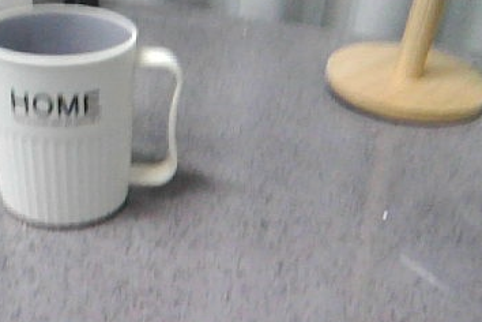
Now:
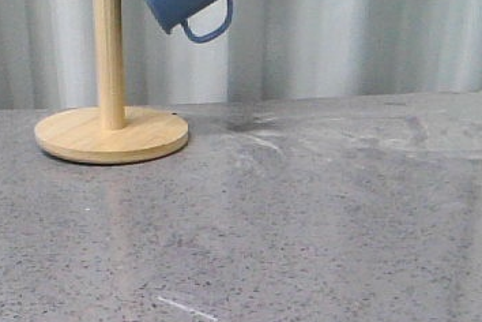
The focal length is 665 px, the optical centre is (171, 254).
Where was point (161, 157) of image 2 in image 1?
[453, 124]
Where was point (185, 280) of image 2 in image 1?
[459, 287]
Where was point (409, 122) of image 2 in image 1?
out of view
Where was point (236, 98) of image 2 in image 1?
out of view
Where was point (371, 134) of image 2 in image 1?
out of view
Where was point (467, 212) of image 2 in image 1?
out of view
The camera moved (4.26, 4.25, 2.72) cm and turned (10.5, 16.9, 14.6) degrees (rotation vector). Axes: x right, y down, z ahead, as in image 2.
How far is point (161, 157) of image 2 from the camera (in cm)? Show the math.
Same point in image 1: (453, 124)
Lens distortion: small
Without the rotation = (453, 124) rotated by (-10.5, -16.9, -14.6) degrees = (217, 215)
Parallax in y = 215 - 157 = 58 px
Pixels from centre = 215 - 254 = -39 px
Depth = (focal length · move down - pixels from centre · move ahead) / parallax = (665 · 4.25 - (-39) · 2.72) / 58 = (2826.25 - (-106.08)) / 58 = 2932.33 / 58 = 50.6 cm
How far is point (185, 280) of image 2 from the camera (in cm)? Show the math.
Same point in image 1: (459, 287)
Lens distortion: small
Without the rotation = (459, 287) rotated by (-10.5, -16.9, -14.6) degrees = (265, 358)
Parallax in x = 265 - 185 = 80 px
Pixels from centre = 265 - 171 = 94 px
Depth = (focal length · move right - pixels from centre · move ahead) / parallax = (665 · 4.26 - 94 · 2.72) / 80 = (2832.9 - 255.68) / 80 = 2577.22 / 80 = 32.2 cm
